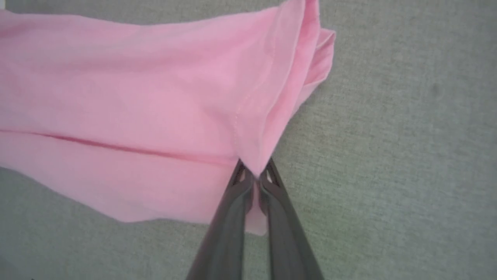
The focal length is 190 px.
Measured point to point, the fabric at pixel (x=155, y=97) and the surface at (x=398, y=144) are 147 millimetres apart.
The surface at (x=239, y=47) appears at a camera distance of 118 millimetres.
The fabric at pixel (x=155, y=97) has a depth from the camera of 120 millimetres.
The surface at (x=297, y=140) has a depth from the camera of 116 millimetres.
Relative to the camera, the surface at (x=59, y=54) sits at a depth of 132 millimetres.
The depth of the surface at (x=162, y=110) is 119 millimetres.
